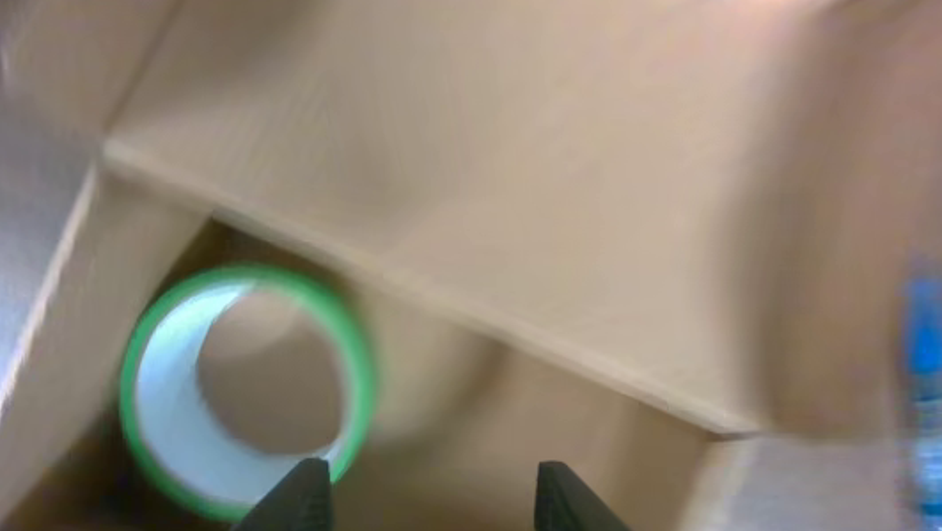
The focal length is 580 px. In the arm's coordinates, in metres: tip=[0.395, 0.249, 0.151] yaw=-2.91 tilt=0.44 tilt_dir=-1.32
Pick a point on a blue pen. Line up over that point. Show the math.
Blue pen: at (930, 322)
Where the gripper would land: (439, 356)
Error right in the image ≈ 0.213 m
Error up in the image ≈ 0.016 m
Image right, in the arm's axes = (cos(yaw), sin(yaw)) = (cos(-2.91), sin(-2.91)) = (-0.973, -0.230)
Image up, in the arm's axes = (-sin(yaw), cos(yaw)) = (0.230, -0.973)
Move = error right * image right + error up * image up = 0.213 * (-0.973, -0.230) + 0.016 * (0.230, -0.973) = (-0.204, -0.065) m
New position = tip + move = (0.395, 0.249) + (-0.204, -0.065) = (0.191, 0.184) m
Distance to move = sqrt((-0.204)^2 + (-0.065)^2) = 0.214 m
Lined up already (within 0.02 m)? 0.214 >= 0.02, so no
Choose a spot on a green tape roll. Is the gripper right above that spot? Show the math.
Green tape roll: at (204, 467)
Where the gripper would land: (439, 356)
Error right in the image ≈ -0.088 m
Error up in the image ≈ -0.039 m
Image right, in the arm's axes = (cos(yaw), sin(yaw)) = (cos(-2.91), sin(-2.91)) = (-0.973, -0.230)
Image up, in the arm's axes = (-sin(yaw), cos(yaw)) = (0.230, -0.973)
Move = error right * image right + error up * image up = -0.088 * (-0.973, -0.230) + (-0.039) * (0.230, -0.973) = (0.077, 0.058) m
New position = tip + move = (0.395, 0.249) + (0.077, 0.058) = (0.472, 0.307) m
Distance to move = sqrt(0.077^2 + 0.058^2) = 0.096 m
Lined up (within 0.02 m)? 0.096 >= 0.02, so no
